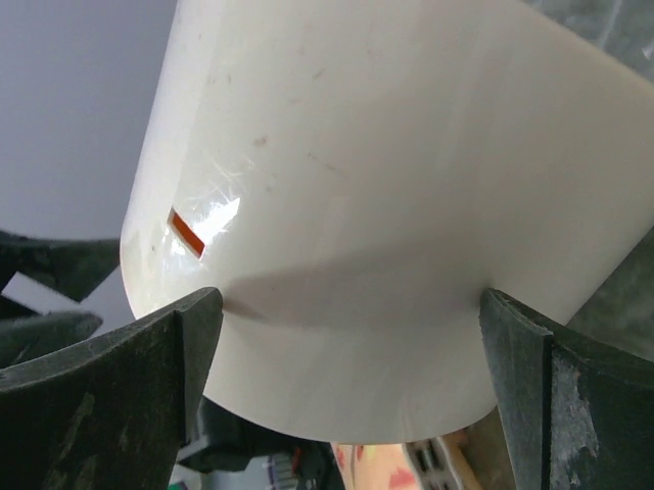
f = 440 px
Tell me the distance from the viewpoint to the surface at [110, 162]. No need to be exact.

Somewhere near 65 centimeters.

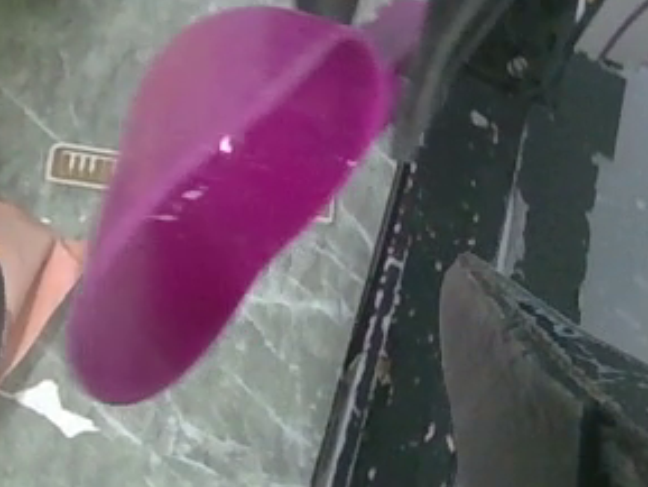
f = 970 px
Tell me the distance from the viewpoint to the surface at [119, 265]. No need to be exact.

Somewhere near 15 centimeters.

